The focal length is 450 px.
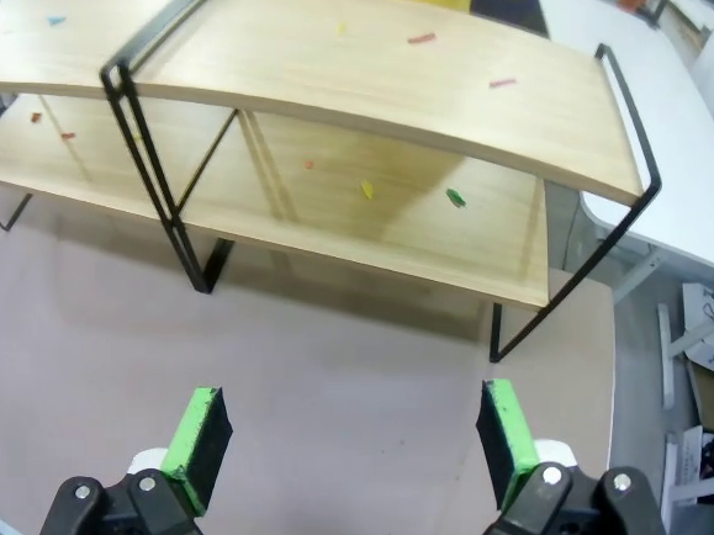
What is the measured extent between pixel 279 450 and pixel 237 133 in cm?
37.3

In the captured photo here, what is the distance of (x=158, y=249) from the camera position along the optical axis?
0.60m

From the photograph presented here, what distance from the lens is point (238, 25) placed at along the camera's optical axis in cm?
33.2

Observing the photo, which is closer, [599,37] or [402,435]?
[402,435]

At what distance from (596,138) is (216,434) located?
32.1 centimetres

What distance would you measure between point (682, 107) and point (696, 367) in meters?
1.18

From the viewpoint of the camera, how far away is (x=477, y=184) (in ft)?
1.56

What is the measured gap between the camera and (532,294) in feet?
1.39

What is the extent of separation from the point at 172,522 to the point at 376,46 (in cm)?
34.4

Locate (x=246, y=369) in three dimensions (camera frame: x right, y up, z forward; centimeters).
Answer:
(-13.8, -12.7, 53.8)

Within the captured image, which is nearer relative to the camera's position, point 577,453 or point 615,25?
point 577,453

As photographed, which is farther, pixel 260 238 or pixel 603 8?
pixel 603 8

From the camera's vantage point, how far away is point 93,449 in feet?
1.51

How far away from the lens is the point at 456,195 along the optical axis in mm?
464

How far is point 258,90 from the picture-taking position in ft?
0.95

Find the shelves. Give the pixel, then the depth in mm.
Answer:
(379,68), 312 mm

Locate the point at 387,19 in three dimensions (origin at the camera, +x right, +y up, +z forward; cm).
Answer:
(2.8, 22.0, 35.4)

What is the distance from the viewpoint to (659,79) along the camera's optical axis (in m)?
1.04
